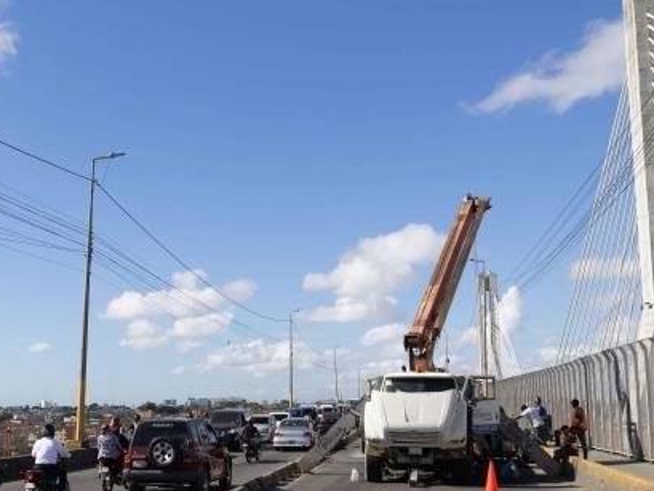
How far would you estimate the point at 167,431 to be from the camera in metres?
18.3

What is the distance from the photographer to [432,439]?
2130 centimetres

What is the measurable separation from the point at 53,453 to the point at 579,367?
1892 cm

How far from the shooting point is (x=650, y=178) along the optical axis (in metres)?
26.0

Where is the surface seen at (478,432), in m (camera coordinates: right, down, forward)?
(3.89, 4.89, 24.41)

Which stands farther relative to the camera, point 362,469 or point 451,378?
point 362,469

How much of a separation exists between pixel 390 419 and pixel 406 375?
137cm

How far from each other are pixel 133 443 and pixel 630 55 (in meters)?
18.1

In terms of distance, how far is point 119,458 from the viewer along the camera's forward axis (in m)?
19.1

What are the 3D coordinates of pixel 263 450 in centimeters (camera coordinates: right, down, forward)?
(-299, 951, 4223)

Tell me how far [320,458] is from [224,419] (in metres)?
9.82

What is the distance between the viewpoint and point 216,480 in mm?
19746

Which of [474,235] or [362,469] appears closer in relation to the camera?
[362,469]

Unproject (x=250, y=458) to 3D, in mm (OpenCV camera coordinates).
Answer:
(-2769, 7648, 32605)

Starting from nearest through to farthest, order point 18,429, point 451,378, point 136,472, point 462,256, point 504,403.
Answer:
1. point 136,472
2. point 451,378
3. point 18,429
4. point 462,256
5. point 504,403

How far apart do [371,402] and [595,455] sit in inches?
316

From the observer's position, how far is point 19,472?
2375cm

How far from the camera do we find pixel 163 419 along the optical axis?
18.4 metres

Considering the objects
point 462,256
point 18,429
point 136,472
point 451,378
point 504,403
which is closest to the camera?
point 136,472

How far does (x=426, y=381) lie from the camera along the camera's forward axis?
22.3 metres

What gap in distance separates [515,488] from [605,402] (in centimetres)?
712

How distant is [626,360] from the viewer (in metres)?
24.1
